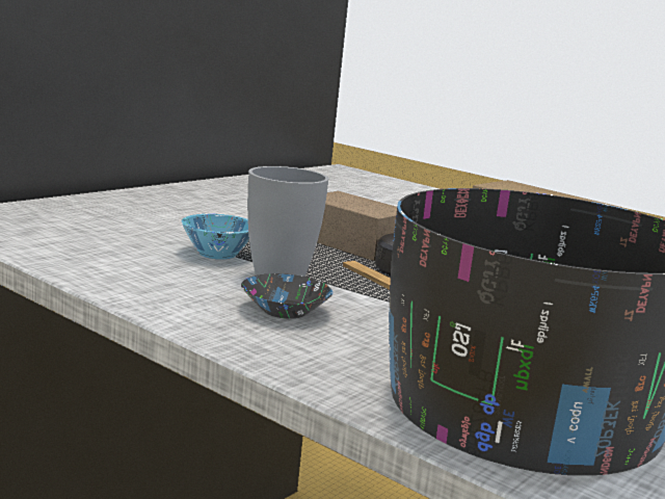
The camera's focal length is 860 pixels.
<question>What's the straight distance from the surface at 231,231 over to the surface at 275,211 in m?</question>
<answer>0.156 meters</answer>
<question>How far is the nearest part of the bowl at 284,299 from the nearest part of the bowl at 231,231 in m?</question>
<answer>0.100 meters</answer>
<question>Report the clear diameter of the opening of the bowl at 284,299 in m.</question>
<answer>0.087 meters</answer>
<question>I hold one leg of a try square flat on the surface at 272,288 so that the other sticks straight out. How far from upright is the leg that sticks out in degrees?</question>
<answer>44 deg</answer>
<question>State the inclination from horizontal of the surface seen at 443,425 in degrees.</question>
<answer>80 deg</answer>
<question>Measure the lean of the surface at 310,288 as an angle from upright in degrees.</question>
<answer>45 deg</answer>
